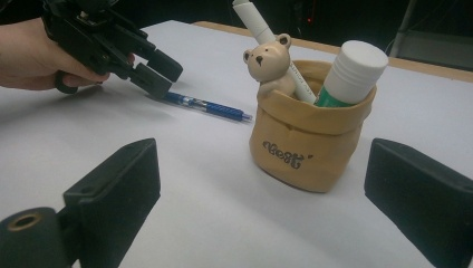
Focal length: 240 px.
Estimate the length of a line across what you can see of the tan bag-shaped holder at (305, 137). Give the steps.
Real span ≈ 8.0 cm
Edge pixels: (250, 143), (358, 138)
Apparent span = √((358 − 250)² + (143 − 138)²) = 108 px
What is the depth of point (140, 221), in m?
0.08
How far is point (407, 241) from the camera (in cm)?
15.3
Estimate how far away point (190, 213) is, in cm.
17.6
